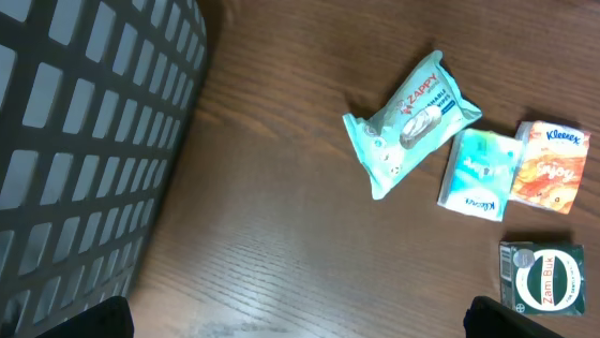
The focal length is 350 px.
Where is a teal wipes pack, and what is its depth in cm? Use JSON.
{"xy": [426, 113], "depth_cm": 29.6}
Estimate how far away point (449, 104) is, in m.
0.29
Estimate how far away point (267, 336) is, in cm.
35.3
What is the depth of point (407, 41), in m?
0.33
